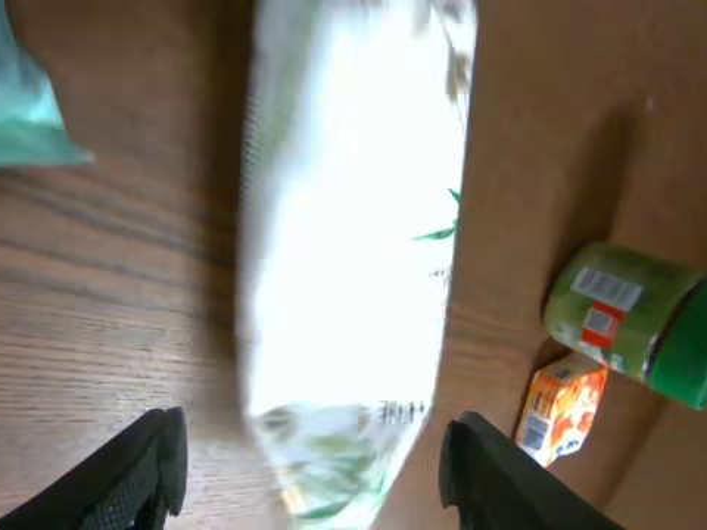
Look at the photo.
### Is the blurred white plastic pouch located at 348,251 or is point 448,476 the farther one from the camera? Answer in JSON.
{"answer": "blurred white plastic pouch located at 348,251"}

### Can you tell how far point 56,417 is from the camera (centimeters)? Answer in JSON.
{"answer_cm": 12.7}

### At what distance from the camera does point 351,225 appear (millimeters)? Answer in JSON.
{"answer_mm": 142}

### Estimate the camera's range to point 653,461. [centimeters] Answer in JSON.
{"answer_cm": 63.8}

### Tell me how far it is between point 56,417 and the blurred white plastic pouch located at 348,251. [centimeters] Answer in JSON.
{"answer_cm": 9.6}

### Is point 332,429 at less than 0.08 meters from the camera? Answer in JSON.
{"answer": false}

